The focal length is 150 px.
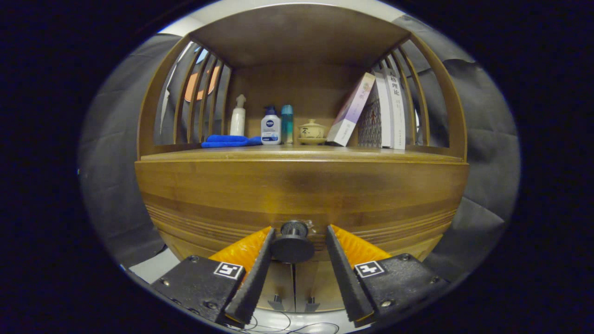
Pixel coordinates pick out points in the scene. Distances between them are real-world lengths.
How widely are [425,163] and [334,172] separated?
4.56 inches

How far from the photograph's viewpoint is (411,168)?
5.18 inches

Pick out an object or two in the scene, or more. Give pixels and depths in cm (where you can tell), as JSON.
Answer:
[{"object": "slim teal bottle", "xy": [287, 123]}, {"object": "blue cloth", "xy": [227, 140], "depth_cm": 35.8}, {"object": "spray bottle", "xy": [237, 117]}, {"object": "lidded cup", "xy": [311, 130], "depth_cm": 40.8}, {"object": "countertop", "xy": [185, 154]}]

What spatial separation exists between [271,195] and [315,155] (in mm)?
60

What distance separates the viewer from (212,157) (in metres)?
0.14

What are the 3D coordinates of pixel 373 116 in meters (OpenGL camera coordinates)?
(0.192, 0.162, -0.339)

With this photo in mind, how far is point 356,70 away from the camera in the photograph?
0.43m

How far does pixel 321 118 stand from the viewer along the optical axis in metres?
0.48

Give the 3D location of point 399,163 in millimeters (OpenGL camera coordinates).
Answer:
(101, 8, -131)

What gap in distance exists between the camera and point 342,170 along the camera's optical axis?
0.440 feet

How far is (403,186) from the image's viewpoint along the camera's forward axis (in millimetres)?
136

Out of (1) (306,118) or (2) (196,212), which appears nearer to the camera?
(2) (196,212)

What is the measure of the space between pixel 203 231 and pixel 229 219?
55mm

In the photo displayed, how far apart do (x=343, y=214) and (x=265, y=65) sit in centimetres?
64.3

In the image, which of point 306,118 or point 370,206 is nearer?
point 370,206

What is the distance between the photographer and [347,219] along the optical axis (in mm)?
142

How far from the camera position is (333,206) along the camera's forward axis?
14.0cm
